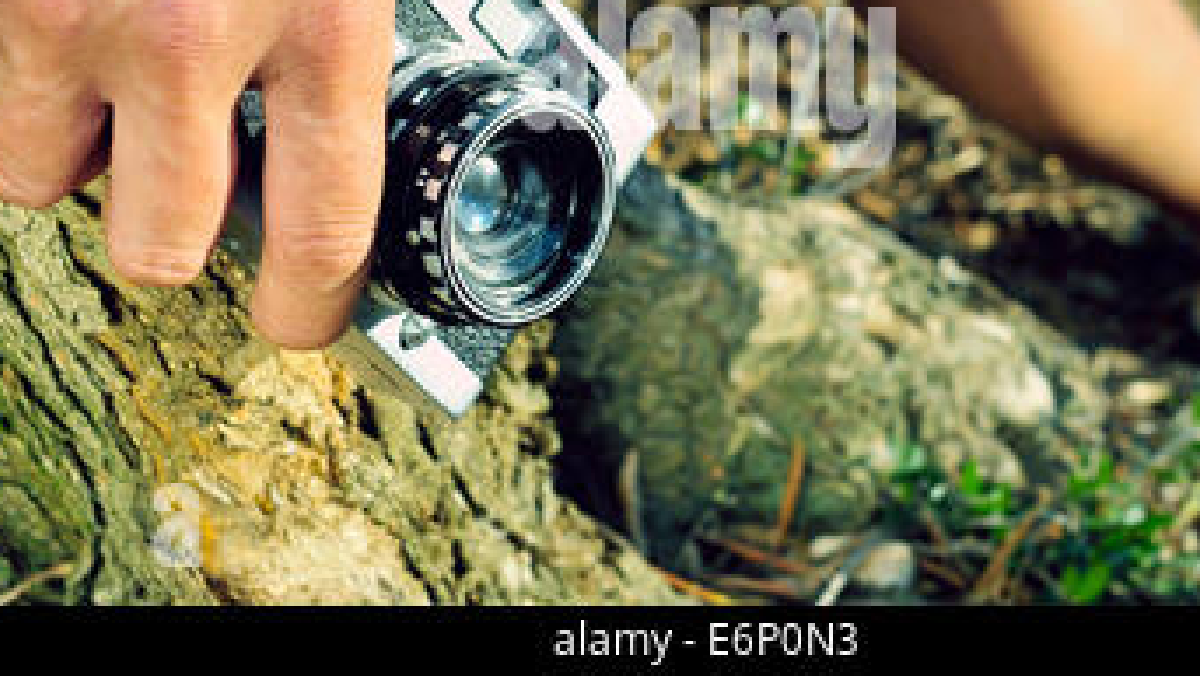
[request] Not the length, the width: how wide is the camera lens (cm)?
[reply] 4.8 centimeters
[request] Is the lens glass's width under 2 centimeters?
[reply] Nope
